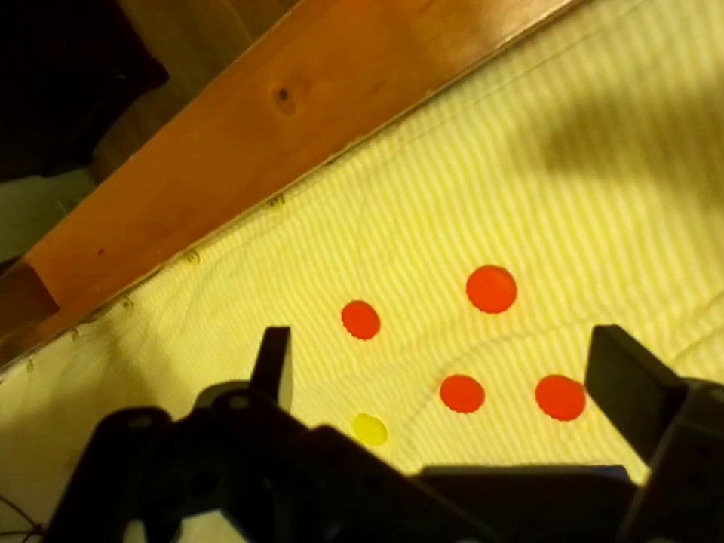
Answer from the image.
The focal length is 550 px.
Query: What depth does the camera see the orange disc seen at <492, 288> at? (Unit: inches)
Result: 14.2 inches
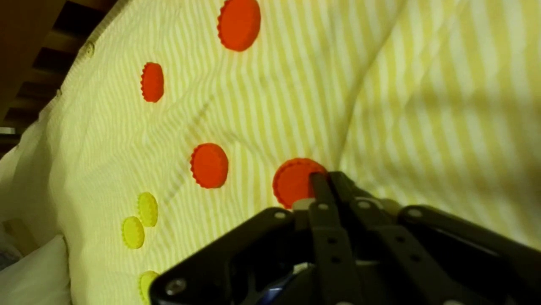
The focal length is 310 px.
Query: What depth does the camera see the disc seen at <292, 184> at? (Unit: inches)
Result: 6.7 inches
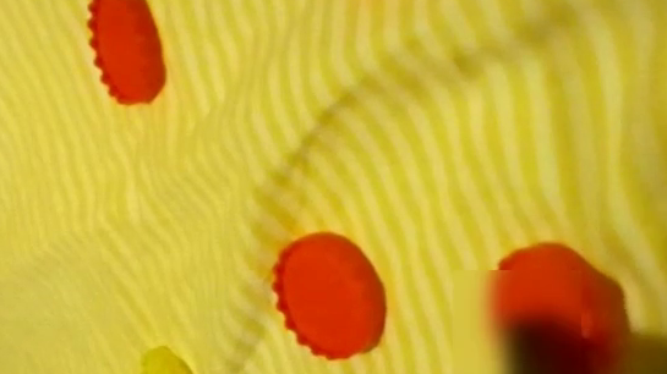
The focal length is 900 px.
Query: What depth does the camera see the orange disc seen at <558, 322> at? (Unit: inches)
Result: 6.6 inches
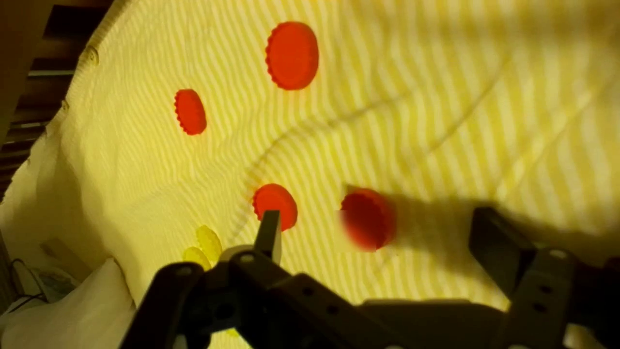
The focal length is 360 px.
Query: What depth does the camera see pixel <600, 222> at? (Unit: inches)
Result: 4.6 inches
